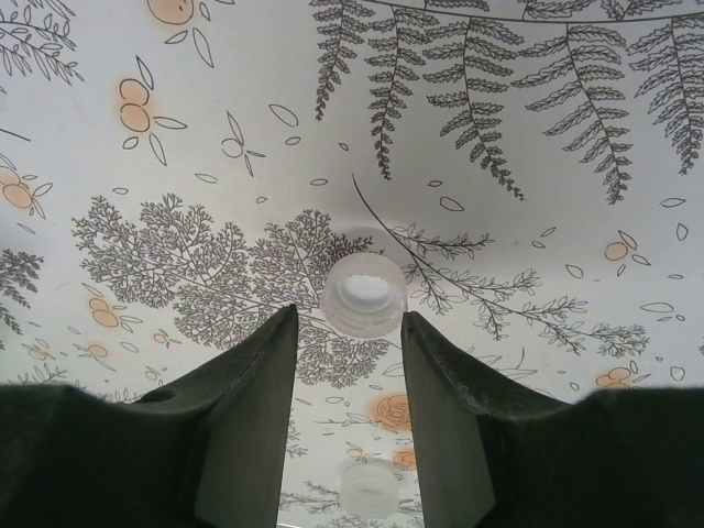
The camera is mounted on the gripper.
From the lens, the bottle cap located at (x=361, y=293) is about 15.7 cm away.
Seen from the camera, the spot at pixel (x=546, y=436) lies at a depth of 4.4 cm.
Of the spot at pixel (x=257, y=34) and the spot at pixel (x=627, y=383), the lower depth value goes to the spot at pixel (x=257, y=34).
